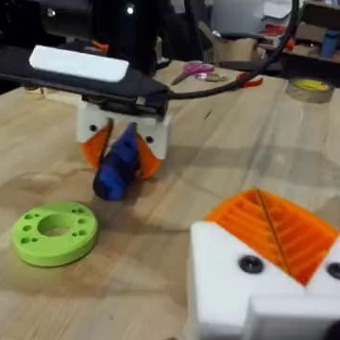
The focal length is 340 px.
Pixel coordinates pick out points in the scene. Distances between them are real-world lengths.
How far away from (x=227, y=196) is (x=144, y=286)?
184 mm

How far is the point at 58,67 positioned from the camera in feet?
0.948

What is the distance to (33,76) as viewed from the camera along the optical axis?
0.288m

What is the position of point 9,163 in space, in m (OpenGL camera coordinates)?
(-0.238, 0.010, -0.513)

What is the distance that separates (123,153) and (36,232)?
158 mm

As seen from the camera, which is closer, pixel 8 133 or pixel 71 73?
pixel 71 73

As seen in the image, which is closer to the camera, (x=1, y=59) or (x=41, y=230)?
(x=1, y=59)

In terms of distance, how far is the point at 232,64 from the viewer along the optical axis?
114.6cm

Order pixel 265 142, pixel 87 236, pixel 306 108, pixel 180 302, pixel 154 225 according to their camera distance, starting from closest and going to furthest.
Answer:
pixel 180 302 → pixel 87 236 → pixel 154 225 → pixel 265 142 → pixel 306 108

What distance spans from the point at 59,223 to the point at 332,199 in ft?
1.189

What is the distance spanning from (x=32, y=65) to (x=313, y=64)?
2.273m

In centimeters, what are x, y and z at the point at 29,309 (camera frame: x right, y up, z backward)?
(-12.7, -12.6, -31.2)

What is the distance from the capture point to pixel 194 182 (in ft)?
1.626

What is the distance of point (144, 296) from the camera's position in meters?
0.329

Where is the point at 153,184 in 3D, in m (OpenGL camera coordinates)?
(-0.023, -0.021, -0.484)

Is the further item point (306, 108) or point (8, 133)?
point (306, 108)

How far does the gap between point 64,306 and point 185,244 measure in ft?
0.463

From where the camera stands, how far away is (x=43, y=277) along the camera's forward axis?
0.342 metres

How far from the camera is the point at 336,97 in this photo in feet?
2.700

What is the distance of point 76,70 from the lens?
0.289 metres

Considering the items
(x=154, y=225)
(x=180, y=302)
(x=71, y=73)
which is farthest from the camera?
(x=154, y=225)

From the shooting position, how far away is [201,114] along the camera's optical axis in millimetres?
700

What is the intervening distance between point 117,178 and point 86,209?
58mm
